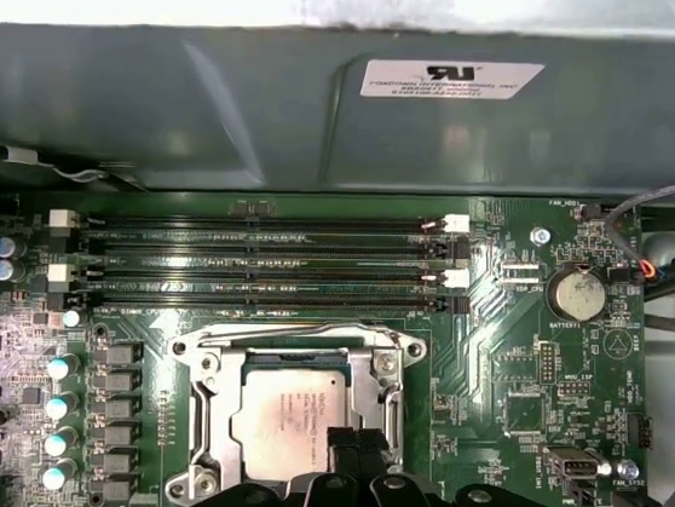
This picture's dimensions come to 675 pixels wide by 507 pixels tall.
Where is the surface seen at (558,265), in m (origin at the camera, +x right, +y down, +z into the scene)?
(0.091, 0.005, 0.201)

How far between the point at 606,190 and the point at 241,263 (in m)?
0.149

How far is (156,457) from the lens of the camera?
0.187 metres

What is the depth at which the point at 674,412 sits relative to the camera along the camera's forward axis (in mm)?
215

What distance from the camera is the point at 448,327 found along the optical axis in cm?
19.7

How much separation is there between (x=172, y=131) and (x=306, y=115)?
4.5cm

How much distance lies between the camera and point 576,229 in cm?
20.2

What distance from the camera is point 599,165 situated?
0.153 m

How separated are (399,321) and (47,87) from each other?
0.144 meters

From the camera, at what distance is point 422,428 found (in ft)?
0.637

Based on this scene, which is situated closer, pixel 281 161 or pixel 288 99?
pixel 288 99

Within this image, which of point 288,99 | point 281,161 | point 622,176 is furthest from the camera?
point 622,176

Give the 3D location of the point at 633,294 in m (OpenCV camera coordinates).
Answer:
(0.123, 0.017, 0.202)

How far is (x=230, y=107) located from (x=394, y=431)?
13.9cm

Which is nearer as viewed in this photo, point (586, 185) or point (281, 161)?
point (281, 161)

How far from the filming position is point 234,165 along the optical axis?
0.171 meters

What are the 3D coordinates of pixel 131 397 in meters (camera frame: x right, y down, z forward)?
(-0.081, 0.056, 0.185)

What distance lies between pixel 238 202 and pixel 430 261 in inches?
3.16

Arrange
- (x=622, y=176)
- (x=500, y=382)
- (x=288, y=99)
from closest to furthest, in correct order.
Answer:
(x=288, y=99), (x=622, y=176), (x=500, y=382)

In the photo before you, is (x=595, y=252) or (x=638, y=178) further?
(x=595, y=252)

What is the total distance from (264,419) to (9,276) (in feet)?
0.369

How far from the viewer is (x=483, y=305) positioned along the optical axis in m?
0.198

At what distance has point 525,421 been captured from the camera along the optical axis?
0.647ft
